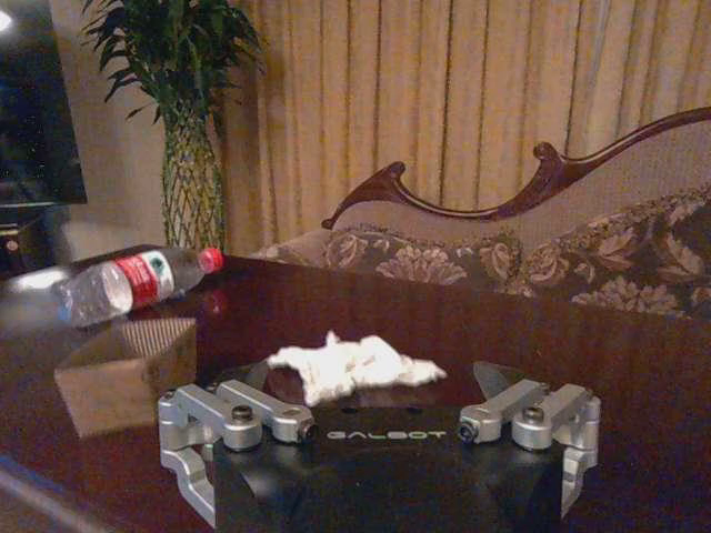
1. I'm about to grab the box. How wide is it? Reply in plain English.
0.100 m, roughly.
